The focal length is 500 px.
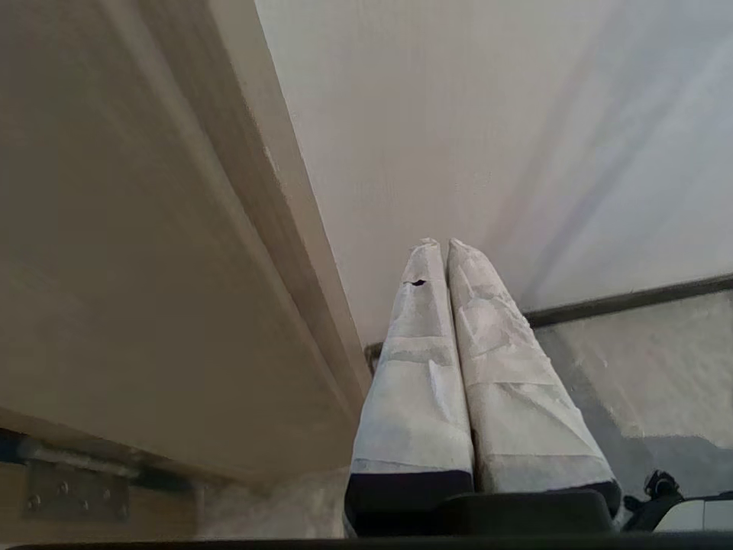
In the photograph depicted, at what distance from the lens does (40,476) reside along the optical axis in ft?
1.290

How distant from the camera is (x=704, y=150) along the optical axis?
17.91 inches

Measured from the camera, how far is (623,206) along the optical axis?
51.8cm

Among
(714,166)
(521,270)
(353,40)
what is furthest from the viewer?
(521,270)

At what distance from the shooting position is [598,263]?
638mm

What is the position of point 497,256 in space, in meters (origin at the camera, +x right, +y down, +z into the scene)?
(0.152, -0.021, 0.569)

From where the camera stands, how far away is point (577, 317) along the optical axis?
2.556 ft

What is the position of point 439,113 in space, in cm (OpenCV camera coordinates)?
(5.4, -11.8, 36.3)

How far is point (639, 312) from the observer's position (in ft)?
2.572

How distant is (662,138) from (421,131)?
0.229 m

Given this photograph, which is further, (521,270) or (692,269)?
(692,269)

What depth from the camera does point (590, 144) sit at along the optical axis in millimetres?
420

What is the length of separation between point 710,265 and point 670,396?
0.205 meters

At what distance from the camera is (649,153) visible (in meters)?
0.444

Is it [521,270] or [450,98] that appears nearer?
[450,98]

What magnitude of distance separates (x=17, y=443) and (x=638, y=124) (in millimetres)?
543

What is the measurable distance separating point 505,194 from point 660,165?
15.6cm

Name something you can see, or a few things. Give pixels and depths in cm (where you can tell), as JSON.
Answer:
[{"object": "metal hinge", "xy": [75, 488], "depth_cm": 43.1}, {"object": "pale wooden door panel", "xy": [88, 229]}]
